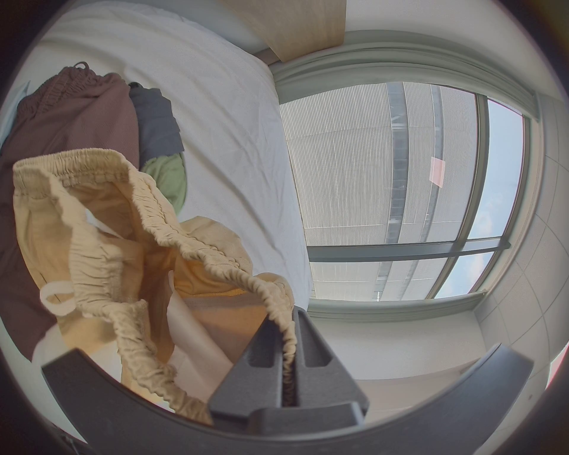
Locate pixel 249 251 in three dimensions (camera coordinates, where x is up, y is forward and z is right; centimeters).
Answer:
(-8.3, 52.4, -11.9)

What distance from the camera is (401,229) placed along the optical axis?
1217mm

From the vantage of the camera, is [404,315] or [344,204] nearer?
[344,204]

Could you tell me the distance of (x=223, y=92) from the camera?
36.5cm

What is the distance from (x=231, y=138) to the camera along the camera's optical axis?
16.75 inches

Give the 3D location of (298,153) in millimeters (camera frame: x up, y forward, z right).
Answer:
(570, 1117, 111)

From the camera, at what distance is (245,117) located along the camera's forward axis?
1.616 feet

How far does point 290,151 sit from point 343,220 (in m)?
0.747

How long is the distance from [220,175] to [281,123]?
73.3cm

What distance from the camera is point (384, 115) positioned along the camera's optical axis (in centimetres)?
80.5

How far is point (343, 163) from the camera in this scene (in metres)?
1.070

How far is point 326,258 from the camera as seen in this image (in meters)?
1.456

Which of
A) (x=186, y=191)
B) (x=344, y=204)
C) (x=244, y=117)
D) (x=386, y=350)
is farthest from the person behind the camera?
(x=386, y=350)

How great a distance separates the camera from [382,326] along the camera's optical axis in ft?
5.400

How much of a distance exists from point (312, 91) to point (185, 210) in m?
0.985

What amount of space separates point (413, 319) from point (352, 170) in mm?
2151

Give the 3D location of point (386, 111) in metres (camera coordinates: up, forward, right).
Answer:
(0.805, 0.782, 0.711)

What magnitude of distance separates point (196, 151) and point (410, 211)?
5.017 ft

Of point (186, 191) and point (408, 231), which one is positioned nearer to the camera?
point (186, 191)

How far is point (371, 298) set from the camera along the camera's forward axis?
1670mm

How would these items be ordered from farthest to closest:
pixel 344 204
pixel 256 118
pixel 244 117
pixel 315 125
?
1. pixel 344 204
2. pixel 315 125
3. pixel 256 118
4. pixel 244 117

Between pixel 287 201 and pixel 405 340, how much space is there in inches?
90.89

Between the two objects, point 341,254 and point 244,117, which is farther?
point 341,254
